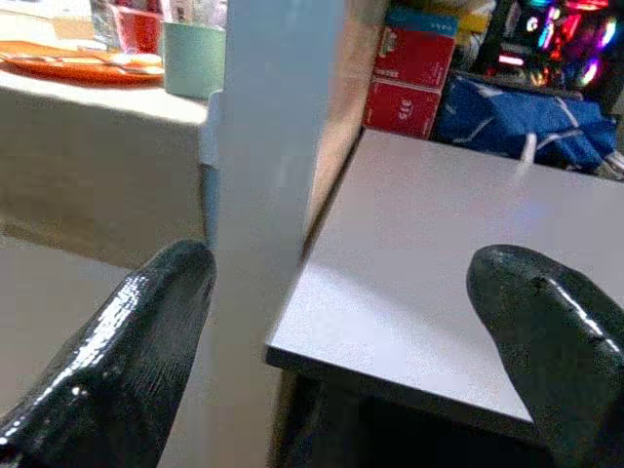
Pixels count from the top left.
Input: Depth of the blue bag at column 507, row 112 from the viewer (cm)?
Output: ~79.2 cm
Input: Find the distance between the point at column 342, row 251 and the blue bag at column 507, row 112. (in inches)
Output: ~24.6 in
